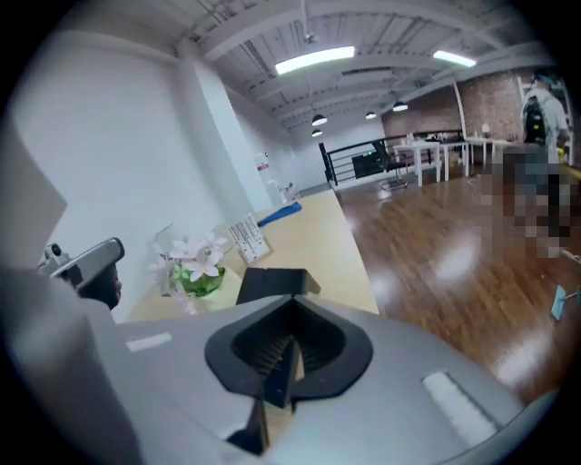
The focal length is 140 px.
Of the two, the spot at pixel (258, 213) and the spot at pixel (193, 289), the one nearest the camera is the spot at pixel (193, 289).
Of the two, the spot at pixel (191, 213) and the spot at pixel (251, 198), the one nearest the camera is the spot at pixel (191, 213).
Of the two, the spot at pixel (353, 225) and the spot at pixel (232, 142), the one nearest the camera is the spot at pixel (232, 142).
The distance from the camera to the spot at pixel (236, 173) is 116.1 cm.
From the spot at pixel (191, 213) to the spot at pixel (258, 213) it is 54.2 cm.
